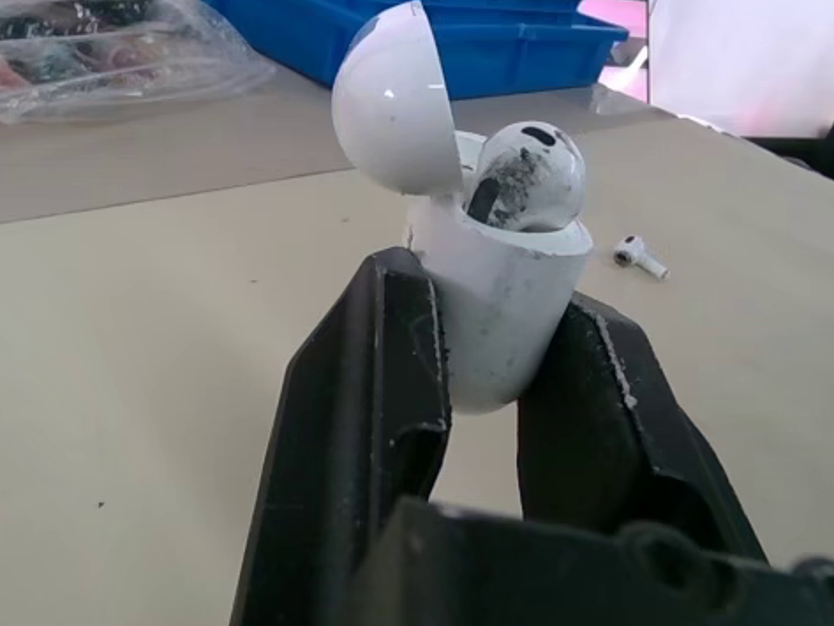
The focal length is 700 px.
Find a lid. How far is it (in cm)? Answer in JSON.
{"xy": [390, 106], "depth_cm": 7.3}
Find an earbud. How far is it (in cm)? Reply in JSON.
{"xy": [528, 189], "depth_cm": 7.9}
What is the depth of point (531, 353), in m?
0.079
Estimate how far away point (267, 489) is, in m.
0.062
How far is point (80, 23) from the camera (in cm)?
36.3
